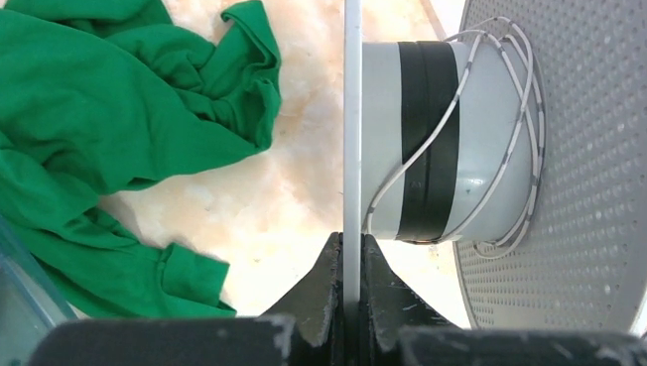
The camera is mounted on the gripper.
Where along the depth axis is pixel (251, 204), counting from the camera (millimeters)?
400
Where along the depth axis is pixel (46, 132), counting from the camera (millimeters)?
301
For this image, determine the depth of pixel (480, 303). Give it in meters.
0.184
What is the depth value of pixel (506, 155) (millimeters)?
133
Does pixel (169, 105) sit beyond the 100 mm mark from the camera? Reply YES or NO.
YES
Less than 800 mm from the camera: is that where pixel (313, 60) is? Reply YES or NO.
YES
